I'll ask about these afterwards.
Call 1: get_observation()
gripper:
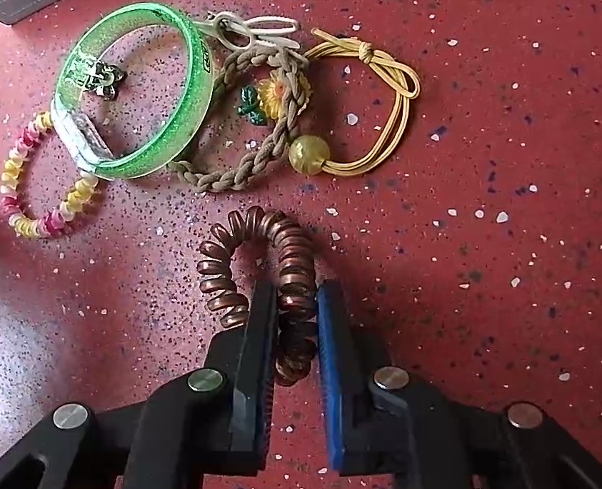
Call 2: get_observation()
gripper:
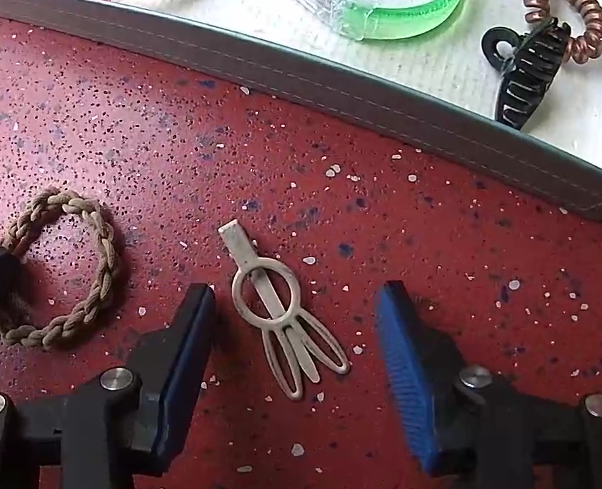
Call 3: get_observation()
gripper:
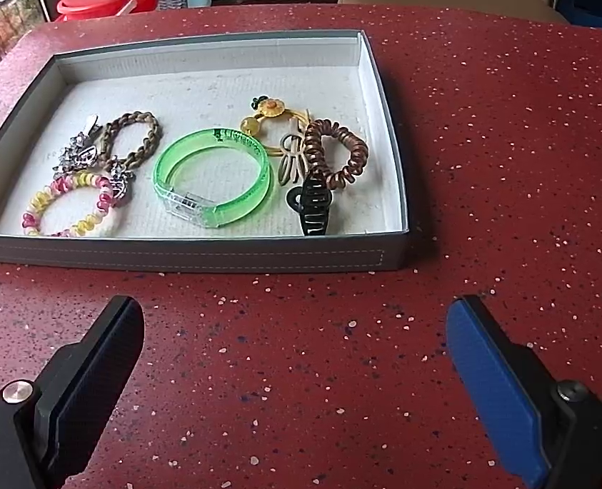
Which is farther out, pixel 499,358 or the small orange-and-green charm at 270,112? small orange-and-green charm at 270,112
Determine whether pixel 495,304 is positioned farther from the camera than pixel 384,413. Yep.
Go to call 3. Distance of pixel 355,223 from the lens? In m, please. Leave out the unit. 0.263
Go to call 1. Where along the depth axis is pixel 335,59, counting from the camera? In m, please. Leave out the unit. 0.140
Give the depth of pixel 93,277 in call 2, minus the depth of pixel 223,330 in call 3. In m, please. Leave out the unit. -0.094
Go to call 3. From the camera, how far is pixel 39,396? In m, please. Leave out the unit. 0.069
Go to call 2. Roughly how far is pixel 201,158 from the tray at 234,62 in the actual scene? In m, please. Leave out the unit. 0.034
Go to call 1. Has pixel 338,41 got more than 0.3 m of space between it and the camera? Nope.
